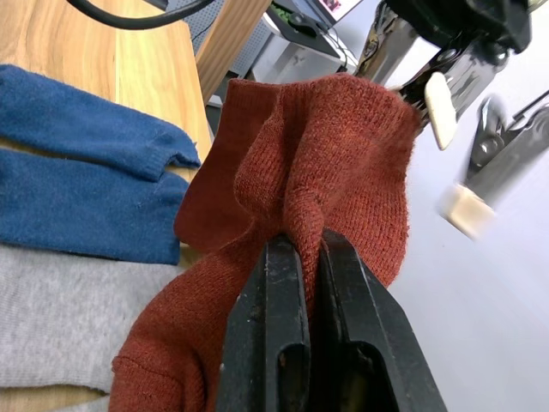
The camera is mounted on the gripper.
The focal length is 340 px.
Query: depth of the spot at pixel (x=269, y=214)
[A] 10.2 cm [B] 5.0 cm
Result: A
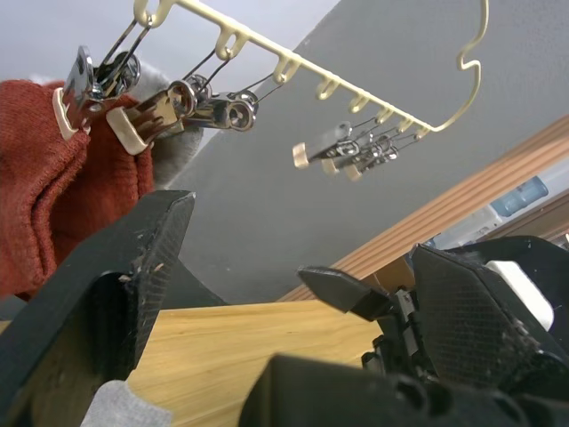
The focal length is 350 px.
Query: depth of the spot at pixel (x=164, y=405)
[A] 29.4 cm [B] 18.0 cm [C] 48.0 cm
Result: A
